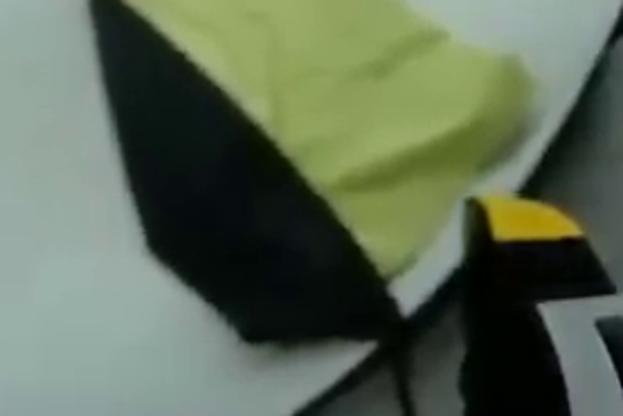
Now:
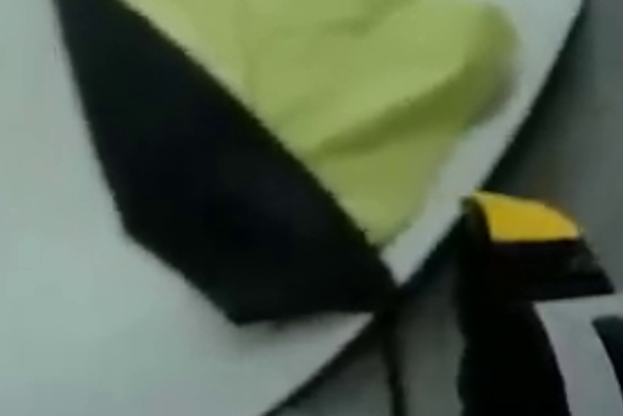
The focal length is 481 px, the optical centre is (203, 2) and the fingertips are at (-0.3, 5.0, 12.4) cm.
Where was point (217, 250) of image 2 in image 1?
[234, 273]
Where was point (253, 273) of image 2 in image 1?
[266, 297]
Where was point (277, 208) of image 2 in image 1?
[296, 238]
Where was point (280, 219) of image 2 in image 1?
[297, 249]
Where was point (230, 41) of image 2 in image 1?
[260, 78]
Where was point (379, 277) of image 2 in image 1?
[386, 308]
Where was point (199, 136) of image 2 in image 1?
[225, 165]
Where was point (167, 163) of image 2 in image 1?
[193, 189]
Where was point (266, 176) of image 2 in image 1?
[287, 208]
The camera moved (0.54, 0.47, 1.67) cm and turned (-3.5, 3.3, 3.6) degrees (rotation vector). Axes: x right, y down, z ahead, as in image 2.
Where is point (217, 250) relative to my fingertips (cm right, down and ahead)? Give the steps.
Match in image 1: (234, 273)
Lens distortion: too large to triangulate
Estimated depth ≈ 23.4 cm
Right of the camera ≈ 0.7 cm
Down from the camera ≈ 13.4 cm
Offset = (right, down, depth) - fingertips = (0.7, 13.4, 23.4) - (-0.3, 5.0, 12.4) = (1.0, 8.4, 11.0) cm
Between the fingers? no
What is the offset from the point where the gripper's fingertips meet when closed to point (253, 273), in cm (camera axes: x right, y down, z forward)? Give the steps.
Match in image 1: (266, 297)
Lens distortion: too large to triangulate
Estimated depth ≈ 21.7 cm
Right of the camera ≈ 2.5 cm
Down from the camera ≈ 13.9 cm
Offset = (right, down, depth) - fingertips = (2.5, 13.9, 21.7) - (-0.3, 5.0, 12.4) = (2.8, 8.9, 9.3) cm
Between the fingers? no
